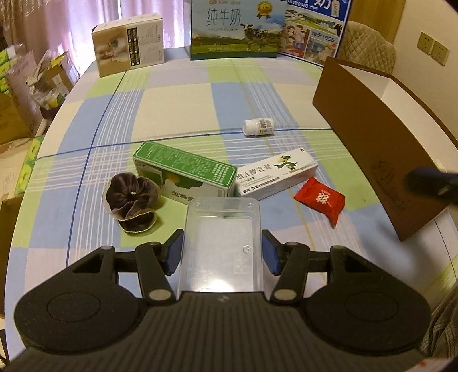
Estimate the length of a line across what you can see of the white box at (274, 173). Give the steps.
Physical span ≈ 4.5 cm
Edge pixels: (269, 157), (280, 190)
Span in pixels = √((280 - 269)² + (190 - 157)²) = 35 px
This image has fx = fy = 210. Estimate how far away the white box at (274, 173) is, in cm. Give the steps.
Depth = focal length · physical span / span in pixels = 210 · 4.5 / 35 = 27.0 cm
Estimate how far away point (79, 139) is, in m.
0.310
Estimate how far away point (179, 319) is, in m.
0.049
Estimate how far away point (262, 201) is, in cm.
26.3
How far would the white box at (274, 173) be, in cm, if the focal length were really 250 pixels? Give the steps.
Depth = focal length · physical span / span in pixels = 250 · 4.5 / 35 = 32.1 cm
